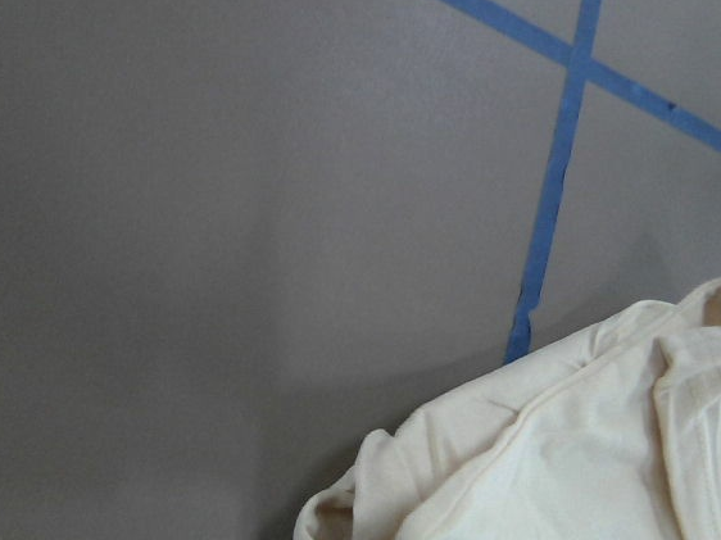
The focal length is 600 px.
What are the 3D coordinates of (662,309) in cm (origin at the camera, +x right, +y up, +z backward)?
(11.9, -1.6, -23.7)

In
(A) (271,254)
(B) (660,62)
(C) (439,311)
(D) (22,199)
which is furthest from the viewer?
(B) (660,62)

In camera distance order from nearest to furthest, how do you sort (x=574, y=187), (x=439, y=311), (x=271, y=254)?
(x=271, y=254), (x=439, y=311), (x=574, y=187)

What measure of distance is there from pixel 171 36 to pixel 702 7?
24.0 cm

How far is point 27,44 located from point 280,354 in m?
0.115

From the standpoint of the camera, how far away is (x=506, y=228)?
0.736 ft

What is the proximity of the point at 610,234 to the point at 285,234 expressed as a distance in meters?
0.136

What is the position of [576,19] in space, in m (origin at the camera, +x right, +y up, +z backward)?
(0.088, 0.102, -0.244)

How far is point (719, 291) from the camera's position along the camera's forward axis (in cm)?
24.4

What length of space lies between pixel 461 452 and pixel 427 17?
151 mm

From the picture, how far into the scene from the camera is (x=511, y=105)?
229 mm

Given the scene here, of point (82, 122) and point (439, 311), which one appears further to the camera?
point (439, 311)

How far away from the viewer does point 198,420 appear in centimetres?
17.7

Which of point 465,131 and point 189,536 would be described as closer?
point 189,536

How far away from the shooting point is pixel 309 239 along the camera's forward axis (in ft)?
0.636

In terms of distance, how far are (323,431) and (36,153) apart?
11.8 centimetres

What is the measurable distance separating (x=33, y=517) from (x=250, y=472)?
0.059 metres

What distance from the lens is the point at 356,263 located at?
7.86 inches

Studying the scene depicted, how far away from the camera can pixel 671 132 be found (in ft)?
0.859

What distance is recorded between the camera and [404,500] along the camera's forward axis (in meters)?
0.176

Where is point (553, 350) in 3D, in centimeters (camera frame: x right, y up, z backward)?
(7.0, -2.9, -21.7)

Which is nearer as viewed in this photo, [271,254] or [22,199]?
[22,199]

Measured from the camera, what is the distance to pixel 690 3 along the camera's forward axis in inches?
10.71
